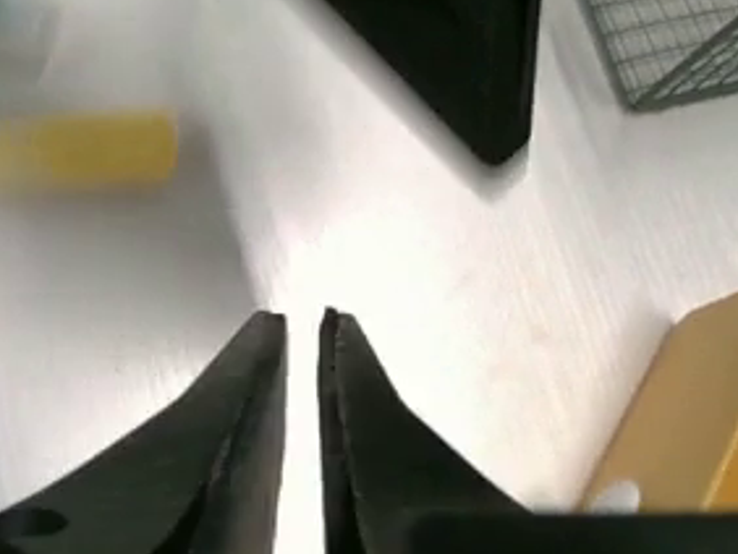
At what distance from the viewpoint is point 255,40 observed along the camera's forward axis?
368 mm

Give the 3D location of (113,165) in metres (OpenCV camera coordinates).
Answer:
(-0.083, -0.036, 0.330)

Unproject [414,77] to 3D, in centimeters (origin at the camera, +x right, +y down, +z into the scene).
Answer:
(0.9, -4.1, 20.6)

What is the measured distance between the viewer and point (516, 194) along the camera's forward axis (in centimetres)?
38.4

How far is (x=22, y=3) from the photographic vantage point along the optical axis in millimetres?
334

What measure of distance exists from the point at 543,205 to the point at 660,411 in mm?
88

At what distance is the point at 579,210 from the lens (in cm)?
39.1

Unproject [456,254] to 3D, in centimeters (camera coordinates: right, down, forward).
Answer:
(3.1, -0.8, 37.0)

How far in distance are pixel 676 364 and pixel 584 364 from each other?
32mm

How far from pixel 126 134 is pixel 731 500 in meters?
0.25

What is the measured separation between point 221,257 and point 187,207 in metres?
0.02

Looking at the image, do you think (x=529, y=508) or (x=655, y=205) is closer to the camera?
(x=529, y=508)

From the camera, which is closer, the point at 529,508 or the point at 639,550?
the point at 639,550

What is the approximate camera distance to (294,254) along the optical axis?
0.35 m

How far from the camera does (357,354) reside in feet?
0.42

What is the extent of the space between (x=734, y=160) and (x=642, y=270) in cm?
6.9

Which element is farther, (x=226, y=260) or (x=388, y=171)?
(x=388, y=171)

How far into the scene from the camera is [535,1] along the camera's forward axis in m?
0.20

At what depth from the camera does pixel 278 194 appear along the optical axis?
0.35 meters

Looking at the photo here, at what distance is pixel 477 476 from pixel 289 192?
27.2 cm

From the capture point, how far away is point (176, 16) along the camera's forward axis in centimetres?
36.1

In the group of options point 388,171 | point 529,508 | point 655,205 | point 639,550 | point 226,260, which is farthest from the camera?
point 655,205

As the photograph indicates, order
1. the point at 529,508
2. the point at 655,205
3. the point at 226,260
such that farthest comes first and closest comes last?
the point at 655,205 → the point at 226,260 → the point at 529,508
